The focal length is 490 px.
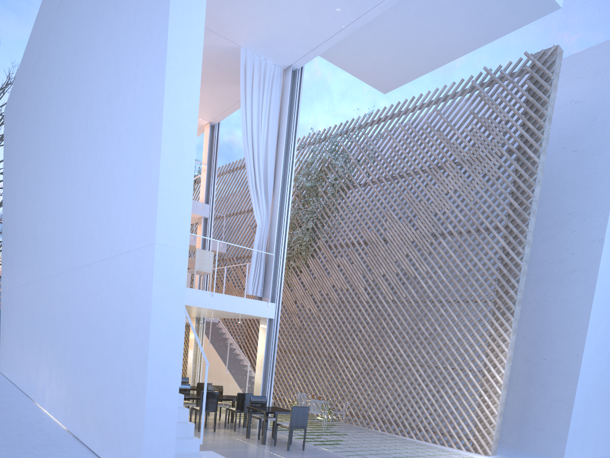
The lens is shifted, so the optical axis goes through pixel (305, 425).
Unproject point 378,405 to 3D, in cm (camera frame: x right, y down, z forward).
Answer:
(97, -27, 649)

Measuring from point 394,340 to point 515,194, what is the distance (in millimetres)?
2047

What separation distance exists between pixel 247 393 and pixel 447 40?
12.7 feet

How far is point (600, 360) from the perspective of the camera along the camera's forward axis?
5841 millimetres

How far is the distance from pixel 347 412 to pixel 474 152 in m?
3.44

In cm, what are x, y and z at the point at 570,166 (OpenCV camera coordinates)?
(307, -300, 567)

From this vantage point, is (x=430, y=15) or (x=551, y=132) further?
(x=551, y=132)

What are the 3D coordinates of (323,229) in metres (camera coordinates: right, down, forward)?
(0.27, -2.80, 6.97)

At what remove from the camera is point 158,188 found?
259cm

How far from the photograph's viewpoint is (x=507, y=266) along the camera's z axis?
5.25 metres

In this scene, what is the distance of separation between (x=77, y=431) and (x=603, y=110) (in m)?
6.38

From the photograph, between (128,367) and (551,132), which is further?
(551,132)

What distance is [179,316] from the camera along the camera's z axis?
9.12 feet

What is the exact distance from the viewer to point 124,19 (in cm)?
304

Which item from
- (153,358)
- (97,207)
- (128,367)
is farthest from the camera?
(97,207)

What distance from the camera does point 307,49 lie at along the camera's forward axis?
4.65 metres

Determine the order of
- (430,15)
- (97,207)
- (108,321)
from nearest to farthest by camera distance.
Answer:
(108,321) → (97,207) → (430,15)

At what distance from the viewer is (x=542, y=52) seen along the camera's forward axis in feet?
16.3

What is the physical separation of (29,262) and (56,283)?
1.77 m

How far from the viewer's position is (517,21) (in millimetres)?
4296

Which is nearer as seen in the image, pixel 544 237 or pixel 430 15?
pixel 430 15

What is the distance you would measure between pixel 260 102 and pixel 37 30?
2966 mm

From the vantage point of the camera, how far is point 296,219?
7.57 metres
